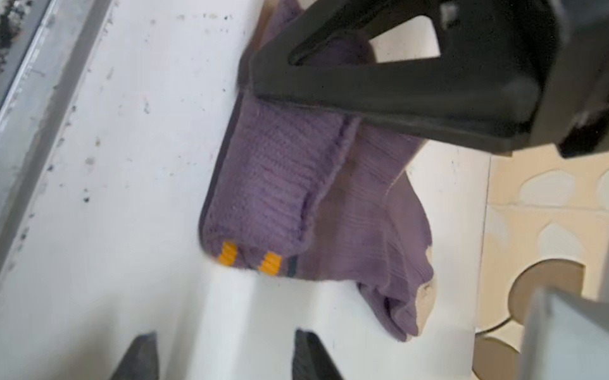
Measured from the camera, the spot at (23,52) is 7.9 centimetres away.
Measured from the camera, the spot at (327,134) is 14.8 centimetres away.
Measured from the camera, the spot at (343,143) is 14.8 centimetres away.
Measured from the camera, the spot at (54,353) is 10.0 centimetres away.
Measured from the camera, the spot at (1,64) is 7.6 centimetres away.
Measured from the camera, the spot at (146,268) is 12.2 centimetres away.
